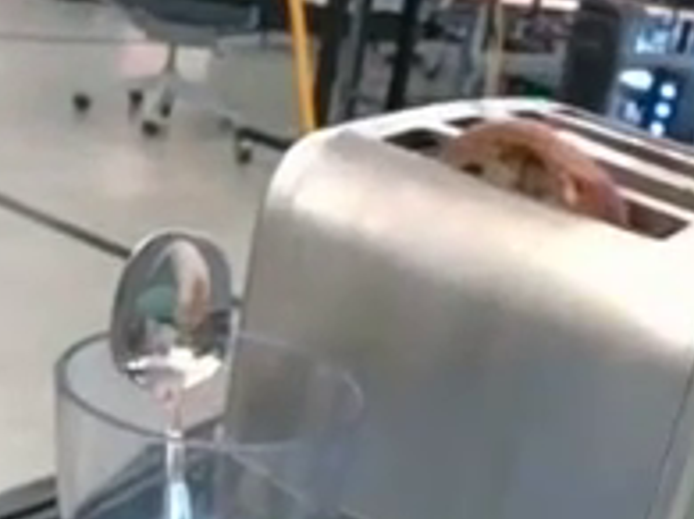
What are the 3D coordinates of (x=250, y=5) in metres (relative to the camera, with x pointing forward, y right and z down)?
(4.444, -0.305, -0.890)

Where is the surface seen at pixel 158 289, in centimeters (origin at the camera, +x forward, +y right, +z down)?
(36.2, -5.3, 1.0)

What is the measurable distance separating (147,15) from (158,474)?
13.848ft

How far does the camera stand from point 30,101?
15.507 feet

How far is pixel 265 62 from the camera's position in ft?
16.65

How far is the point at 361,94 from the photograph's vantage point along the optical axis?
4.51 m

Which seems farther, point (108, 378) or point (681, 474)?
point (681, 474)

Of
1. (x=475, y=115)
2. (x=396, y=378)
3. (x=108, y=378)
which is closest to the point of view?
(x=108, y=378)

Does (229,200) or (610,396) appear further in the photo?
(229,200)

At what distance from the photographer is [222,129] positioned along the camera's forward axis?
15.786 ft

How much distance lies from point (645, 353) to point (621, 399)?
0.070 ft

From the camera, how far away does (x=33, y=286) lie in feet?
10.06

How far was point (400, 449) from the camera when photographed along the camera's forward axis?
49.9 cm

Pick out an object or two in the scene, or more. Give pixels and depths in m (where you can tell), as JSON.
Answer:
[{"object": "spoon", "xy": [169, 314], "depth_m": 0.365}, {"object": "clear glass", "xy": [183, 517]}]

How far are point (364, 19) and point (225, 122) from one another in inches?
33.03

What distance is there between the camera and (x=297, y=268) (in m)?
0.52

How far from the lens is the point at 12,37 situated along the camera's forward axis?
5.71 metres

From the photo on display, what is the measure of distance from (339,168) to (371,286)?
5.4 centimetres
